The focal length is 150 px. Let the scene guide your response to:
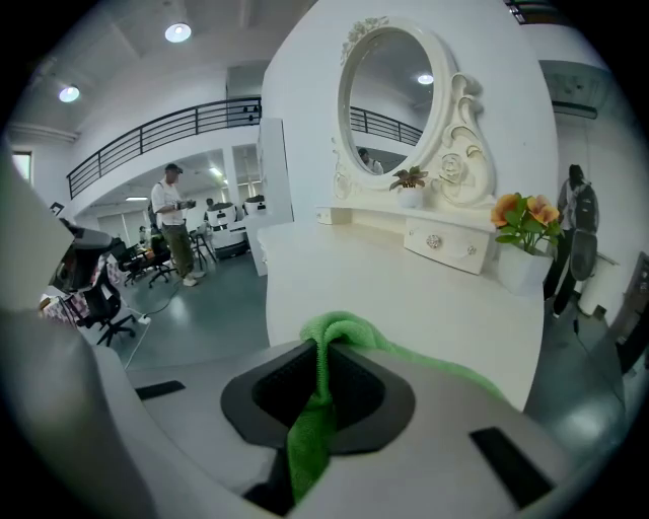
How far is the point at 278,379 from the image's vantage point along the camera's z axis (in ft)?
0.20

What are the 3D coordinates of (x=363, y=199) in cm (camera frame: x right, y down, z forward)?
(16.0, -26.4, 59.0)

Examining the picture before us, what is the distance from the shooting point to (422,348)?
119mm

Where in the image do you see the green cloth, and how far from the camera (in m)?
(322, 358), 0.097 m

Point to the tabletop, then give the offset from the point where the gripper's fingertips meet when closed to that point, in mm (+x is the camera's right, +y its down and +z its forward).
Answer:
(385,289), offset (94, -16, 102)

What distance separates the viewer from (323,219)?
0.69 meters

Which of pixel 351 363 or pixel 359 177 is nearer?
pixel 351 363

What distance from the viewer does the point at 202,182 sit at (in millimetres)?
3064

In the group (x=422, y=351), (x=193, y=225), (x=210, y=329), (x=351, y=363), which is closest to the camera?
(x=351, y=363)

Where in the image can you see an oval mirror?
(390,102)

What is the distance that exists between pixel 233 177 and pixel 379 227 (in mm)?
3838

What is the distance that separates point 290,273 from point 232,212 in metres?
3.05

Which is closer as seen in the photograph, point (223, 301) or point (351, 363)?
point (351, 363)

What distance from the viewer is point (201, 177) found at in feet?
9.88

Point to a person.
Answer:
(174,224)

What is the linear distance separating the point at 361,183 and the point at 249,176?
3768mm

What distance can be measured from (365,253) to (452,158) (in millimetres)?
304

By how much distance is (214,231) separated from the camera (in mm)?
2525

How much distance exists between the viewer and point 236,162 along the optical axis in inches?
117.86

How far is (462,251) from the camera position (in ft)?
0.68

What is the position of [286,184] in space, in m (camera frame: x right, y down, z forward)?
(-0.465, -0.957, 1.719)
